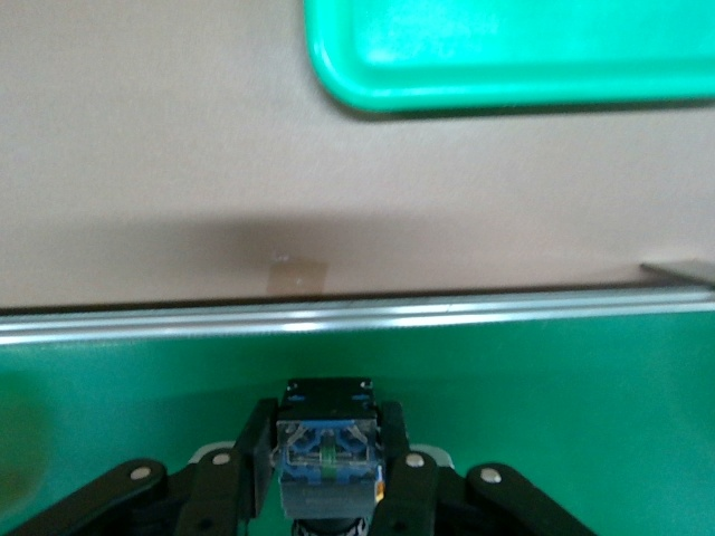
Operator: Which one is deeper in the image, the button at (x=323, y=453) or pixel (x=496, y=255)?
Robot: Pixel (x=496, y=255).
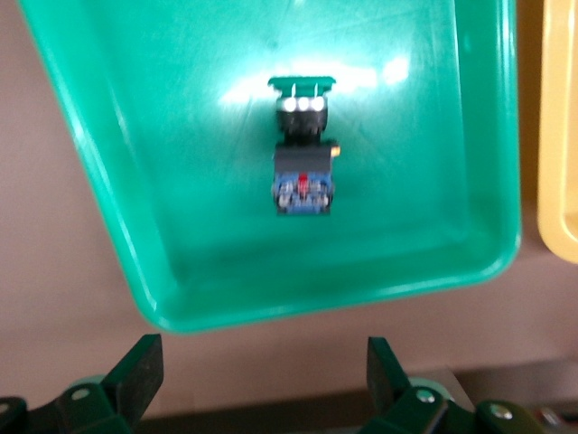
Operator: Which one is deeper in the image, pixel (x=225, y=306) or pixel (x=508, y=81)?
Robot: Pixel (x=225, y=306).
